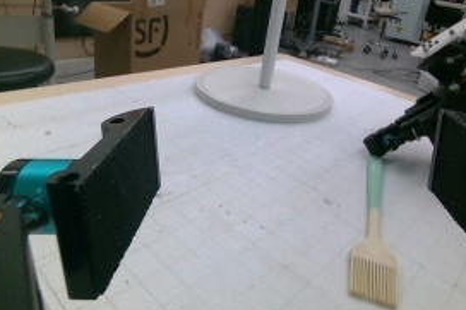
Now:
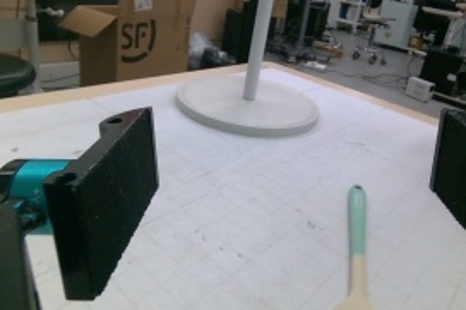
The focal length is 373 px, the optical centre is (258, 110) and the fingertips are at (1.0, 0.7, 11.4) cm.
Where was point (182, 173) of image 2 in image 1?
[204, 155]
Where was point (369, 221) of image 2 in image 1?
[384, 195]
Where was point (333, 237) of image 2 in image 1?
[349, 212]
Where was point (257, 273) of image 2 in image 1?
[279, 242]
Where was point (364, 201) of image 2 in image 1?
[382, 169]
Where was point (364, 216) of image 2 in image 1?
[381, 182]
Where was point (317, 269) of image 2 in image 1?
[335, 240]
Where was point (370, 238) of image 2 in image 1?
[385, 213]
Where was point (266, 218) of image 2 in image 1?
[285, 195]
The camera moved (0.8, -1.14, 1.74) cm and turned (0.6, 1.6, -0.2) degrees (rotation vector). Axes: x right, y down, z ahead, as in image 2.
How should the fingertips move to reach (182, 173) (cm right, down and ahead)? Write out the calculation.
Match in image 1: (204, 155)
Lens distortion: small
With the camera's turn undone = (204, 155) rotated by (-0.6, -1.6, 0.2) degrees = (193, 159)
Shift in y = 159 - 173 = -14 px
Pixels from centre = 159 - 110 = 49 px
Depth = (focal length * move down - pixels from centre * move ahead) / shift = (373 * (-1.14) - 49 * 1.74) / (-14) = (-425.22 - 85.26) / (-14) = -510.48 / (-14) = 36.5 cm
Right of the camera = (x - centre x) * depth / focal length = (182 - 258) * 36.5 / 373 = -7.4 cm
Down from the camera = (y - centre y) * depth / focal length = (173 - 110) * 36.5 / 373 = 6.2 cm
Offset = (right, down, depth) - fingertips = (-7.4, 6.2, 36.5) - (1.0, 0.7, 11.4) = (-8.4, 5.5, 25.1) cm
Is that point where the fingertips would close? no
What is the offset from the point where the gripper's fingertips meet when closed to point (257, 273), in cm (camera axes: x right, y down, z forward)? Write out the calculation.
Match in image 1: (279, 242)
Lens distortion: small
With the camera's turn undone = (279, 242) rotated by (-0.6, -1.6, 0.2) degrees = (268, 246)
Shift in y = 246 - 273 = -27 px
Pixels from centre = 246 - 110 = 136 px
Depth = (focal length * move down - pixels from centre * move ahead) / shift = (373 * (-1.14) - 136 * 1.74) / (-27) = (-425.22 - 236.64) / (-27) = -661.86 / (-27) = 24.5 cm
Right of the camera = (x - centre x) * depth / focal length = (257 - 258) * 24.5 / 373 = -0.1 cm
Down from the camera = (y - centre y) * depth / focal length = (273 - 110) * 24.5 / 373 = 10.7 cm
Offset = (right, down, depth) - fingertips = (-0.1, 10.7, 24.5) - (1.0, 0.7, 11.4) = (-1.1, 10.0, 13.1) cm
Is that point where the fingertips would close? no
